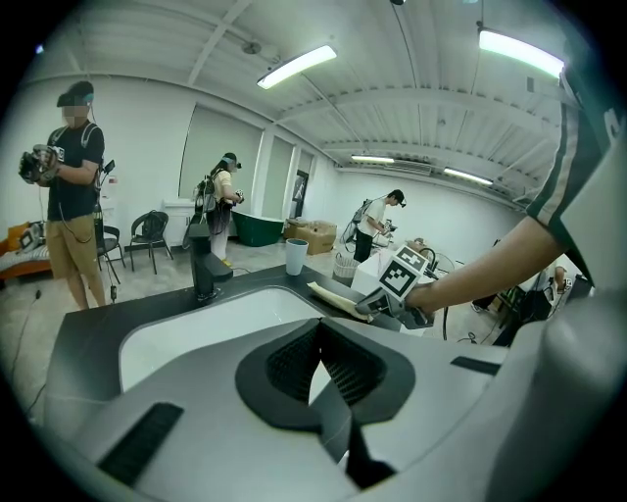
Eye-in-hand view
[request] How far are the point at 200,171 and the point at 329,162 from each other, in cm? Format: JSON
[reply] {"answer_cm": 392.1}
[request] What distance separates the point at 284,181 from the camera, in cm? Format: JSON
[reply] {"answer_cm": 379.7}
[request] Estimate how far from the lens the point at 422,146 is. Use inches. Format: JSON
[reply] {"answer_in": 97.7}
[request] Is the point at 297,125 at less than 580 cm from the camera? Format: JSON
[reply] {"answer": true}
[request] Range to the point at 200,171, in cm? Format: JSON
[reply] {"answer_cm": 213.4}
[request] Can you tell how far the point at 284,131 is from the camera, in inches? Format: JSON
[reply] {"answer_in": 123.4}
